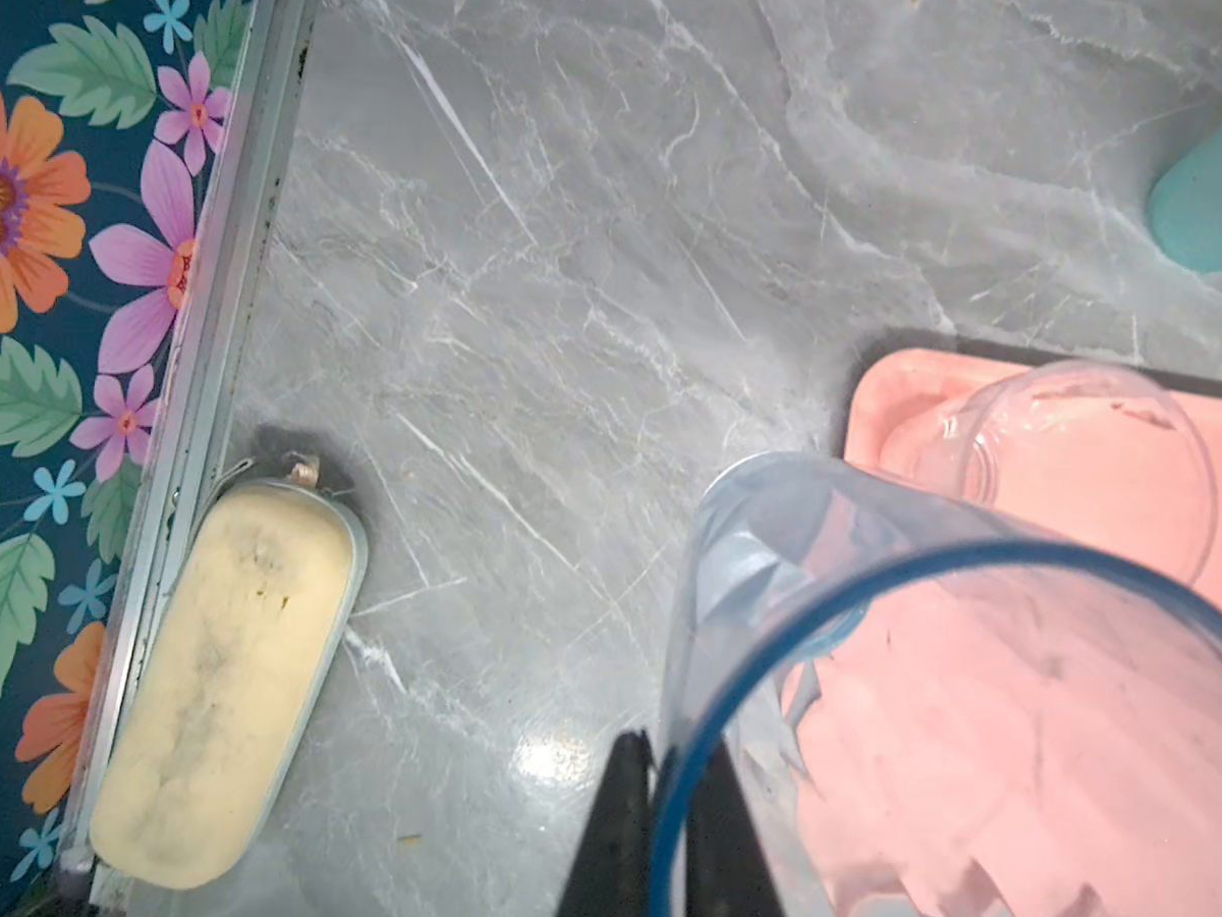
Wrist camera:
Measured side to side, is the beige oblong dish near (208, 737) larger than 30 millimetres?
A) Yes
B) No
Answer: A
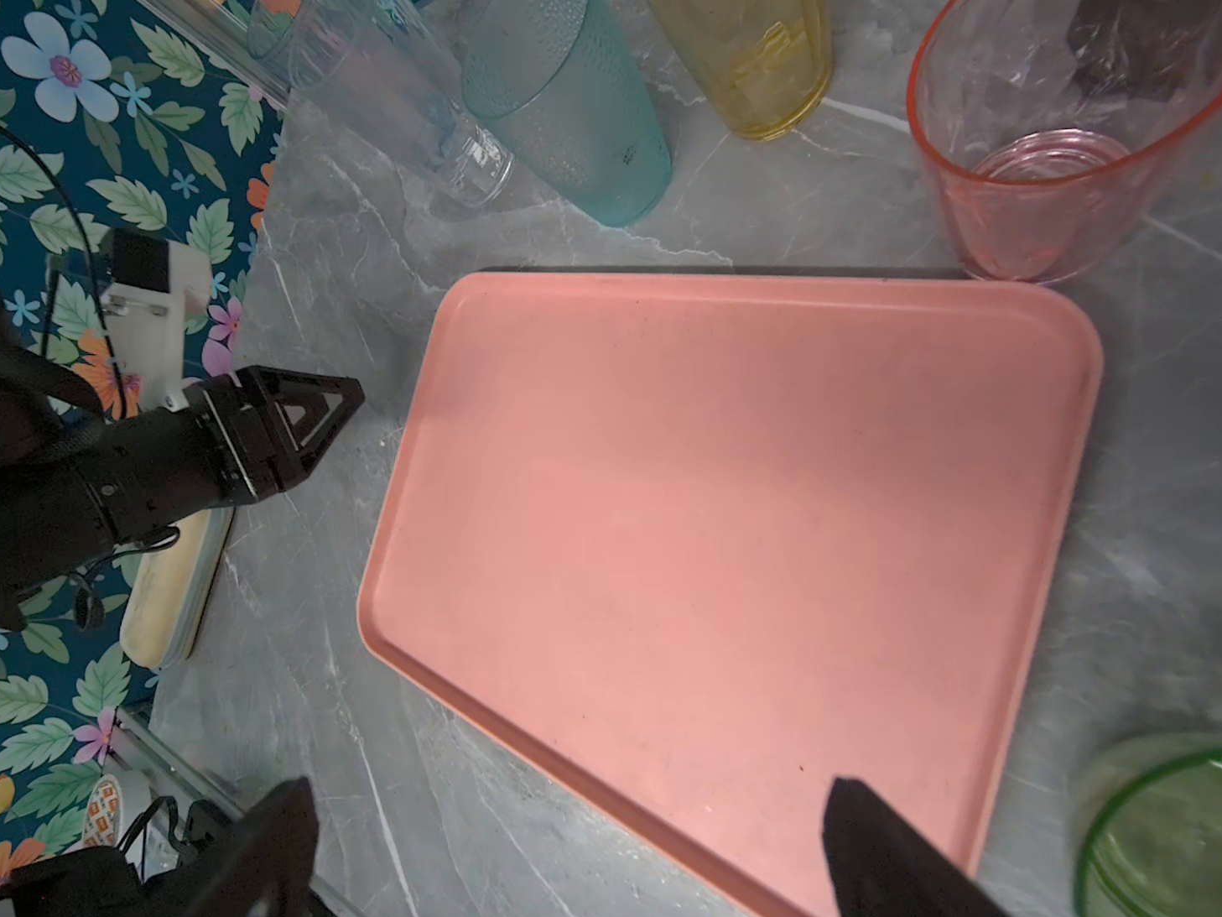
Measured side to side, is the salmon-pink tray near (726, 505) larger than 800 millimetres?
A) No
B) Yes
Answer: A
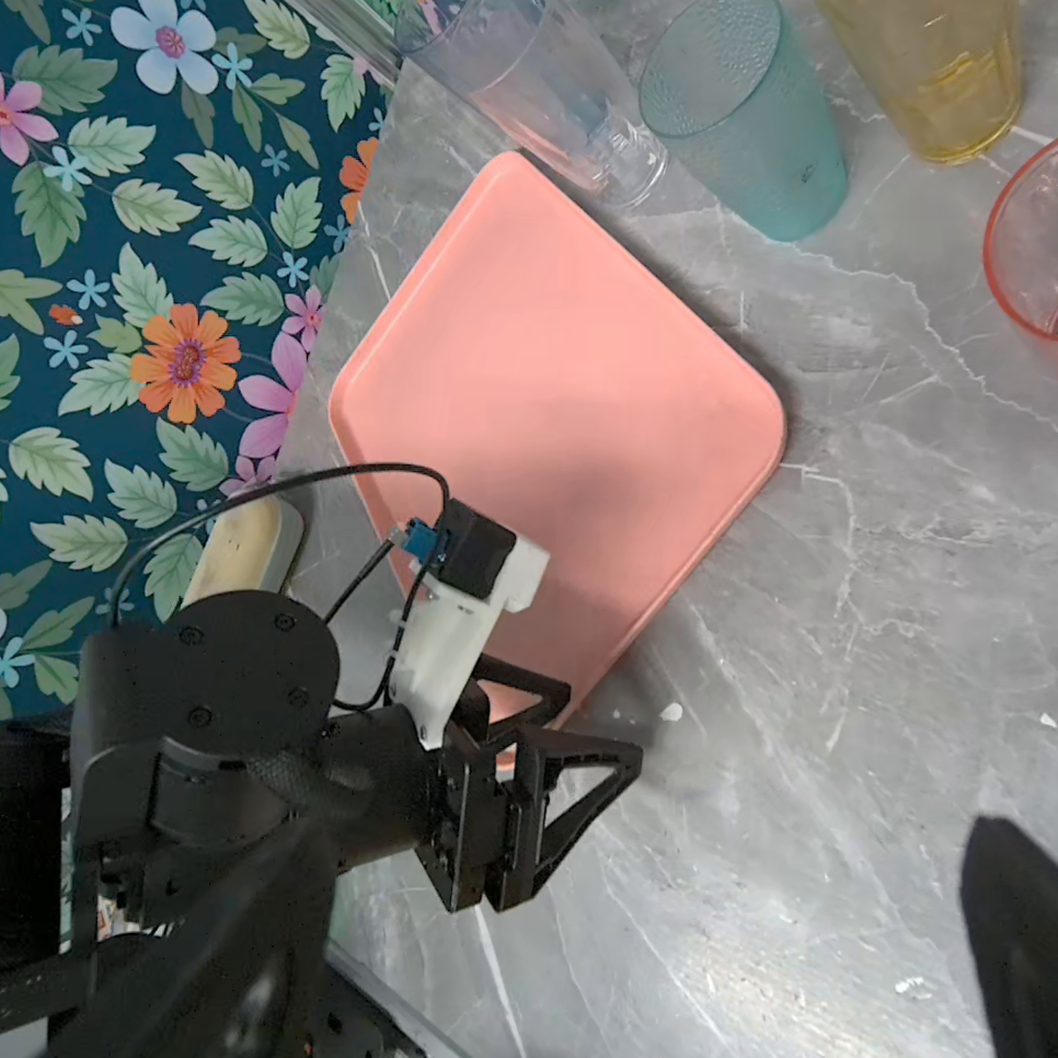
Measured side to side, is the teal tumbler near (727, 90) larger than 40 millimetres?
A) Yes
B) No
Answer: A
